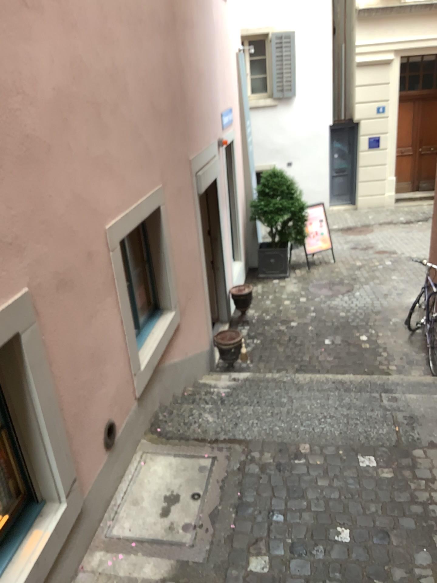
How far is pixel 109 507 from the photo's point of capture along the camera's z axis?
2863 mm

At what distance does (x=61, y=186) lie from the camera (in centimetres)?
238

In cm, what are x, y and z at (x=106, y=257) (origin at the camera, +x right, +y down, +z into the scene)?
(-66, -17, 294)

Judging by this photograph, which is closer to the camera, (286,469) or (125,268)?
(286,469)

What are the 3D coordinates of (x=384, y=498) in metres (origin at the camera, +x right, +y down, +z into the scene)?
(0.94, 1.20, 2.76)

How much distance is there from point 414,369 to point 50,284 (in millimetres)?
3773

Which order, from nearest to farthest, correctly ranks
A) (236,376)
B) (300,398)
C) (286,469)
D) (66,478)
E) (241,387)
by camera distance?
(66,478)
(286,469)
(300,398)
(241,387)
(236,376)

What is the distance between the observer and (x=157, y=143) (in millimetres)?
3928

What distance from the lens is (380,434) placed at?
327 cm

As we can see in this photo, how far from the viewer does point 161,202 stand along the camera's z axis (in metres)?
3.92

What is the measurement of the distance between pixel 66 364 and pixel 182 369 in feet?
7.64

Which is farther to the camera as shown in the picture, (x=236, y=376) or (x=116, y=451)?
(x=236, y=376)

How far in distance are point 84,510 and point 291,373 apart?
2815 millimetres

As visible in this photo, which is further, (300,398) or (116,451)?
(300,398)

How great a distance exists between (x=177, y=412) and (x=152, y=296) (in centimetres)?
93

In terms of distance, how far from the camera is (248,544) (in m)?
2.55

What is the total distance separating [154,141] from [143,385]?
1.90 m

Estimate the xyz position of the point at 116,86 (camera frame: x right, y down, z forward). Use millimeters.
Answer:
(-637, -1246, 3074)

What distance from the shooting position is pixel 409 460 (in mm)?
3020

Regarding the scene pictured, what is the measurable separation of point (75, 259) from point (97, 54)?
1244 mm

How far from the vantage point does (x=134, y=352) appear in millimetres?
3357

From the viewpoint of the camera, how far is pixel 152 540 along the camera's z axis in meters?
2.64

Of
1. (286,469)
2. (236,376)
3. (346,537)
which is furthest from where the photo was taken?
(236,376)
